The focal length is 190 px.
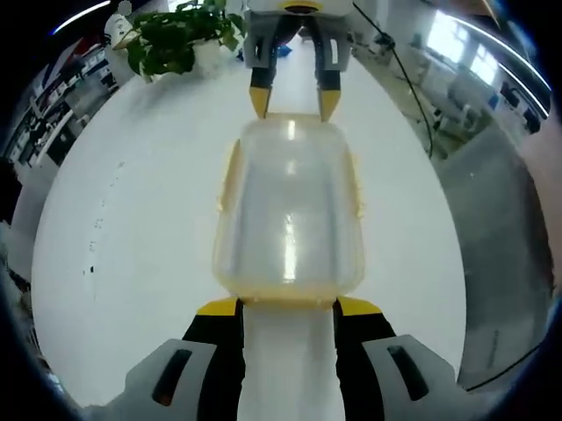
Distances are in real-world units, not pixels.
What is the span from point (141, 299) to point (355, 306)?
0.230 m

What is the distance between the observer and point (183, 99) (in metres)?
0.341

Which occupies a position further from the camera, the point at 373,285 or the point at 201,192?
the point at 201,192

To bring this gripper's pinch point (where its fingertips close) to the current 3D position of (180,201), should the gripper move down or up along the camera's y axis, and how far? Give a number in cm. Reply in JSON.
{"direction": "up", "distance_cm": 6.3}

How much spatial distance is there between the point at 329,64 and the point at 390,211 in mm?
189

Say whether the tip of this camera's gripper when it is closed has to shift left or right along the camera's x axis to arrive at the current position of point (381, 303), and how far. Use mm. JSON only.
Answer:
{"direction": "right", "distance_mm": 106}

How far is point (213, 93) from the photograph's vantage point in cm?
34.4

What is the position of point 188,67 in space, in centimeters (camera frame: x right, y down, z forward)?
(-27.0, -39.4, 34.7)

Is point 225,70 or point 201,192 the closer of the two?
point 201,192

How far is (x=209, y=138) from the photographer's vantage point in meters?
0.269

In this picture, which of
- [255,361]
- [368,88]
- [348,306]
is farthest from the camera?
[368,88]

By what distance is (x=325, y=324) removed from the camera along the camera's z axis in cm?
15.7

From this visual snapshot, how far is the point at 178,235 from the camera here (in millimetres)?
195

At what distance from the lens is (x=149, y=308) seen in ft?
0.499

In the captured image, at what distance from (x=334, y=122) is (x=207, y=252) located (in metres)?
0.281

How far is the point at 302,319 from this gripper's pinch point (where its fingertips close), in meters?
0.069

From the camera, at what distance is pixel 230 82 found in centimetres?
36.6

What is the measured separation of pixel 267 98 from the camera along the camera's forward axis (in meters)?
0.170

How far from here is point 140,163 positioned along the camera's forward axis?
0.249 metres

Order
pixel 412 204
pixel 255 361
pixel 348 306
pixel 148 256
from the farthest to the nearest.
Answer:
pixel 412 204
pixel 148 256
pixel 255 361
pixel 348 306

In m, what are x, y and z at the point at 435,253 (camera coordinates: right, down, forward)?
(0.204, 0.058, 0.190)

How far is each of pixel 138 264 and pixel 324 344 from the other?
0.236 meters

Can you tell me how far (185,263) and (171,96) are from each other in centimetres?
45.1

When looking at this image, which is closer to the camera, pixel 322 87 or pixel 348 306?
pixel 348 306

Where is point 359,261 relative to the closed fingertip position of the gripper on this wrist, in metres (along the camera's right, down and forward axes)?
(0.082, 0.005, 0.062)

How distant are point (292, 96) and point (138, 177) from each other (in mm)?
327

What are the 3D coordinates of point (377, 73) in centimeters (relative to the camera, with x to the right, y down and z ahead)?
(152.2, -230.2, 221.1)
